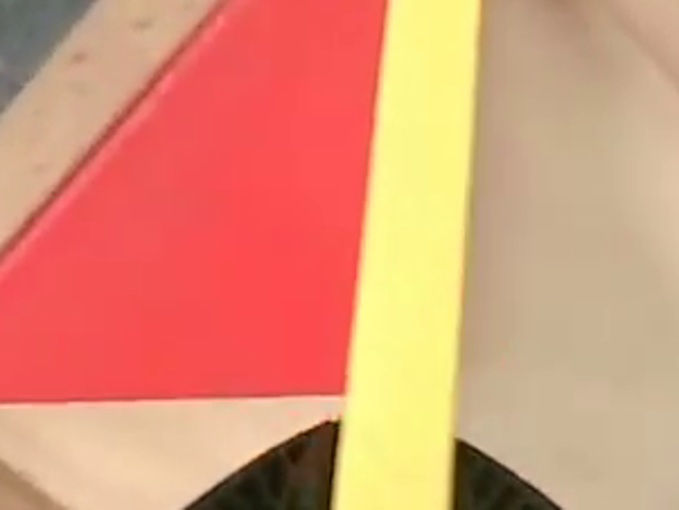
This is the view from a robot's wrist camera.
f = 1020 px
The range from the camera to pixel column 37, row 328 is 5.0 in.
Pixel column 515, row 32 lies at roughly 4.6 in from the camera.
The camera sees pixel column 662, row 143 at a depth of 4.8 in.
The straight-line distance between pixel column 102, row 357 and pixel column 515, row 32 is 2.5 in.
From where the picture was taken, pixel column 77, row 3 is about 4.8 in away.
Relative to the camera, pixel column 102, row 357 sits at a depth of 5.1 in.
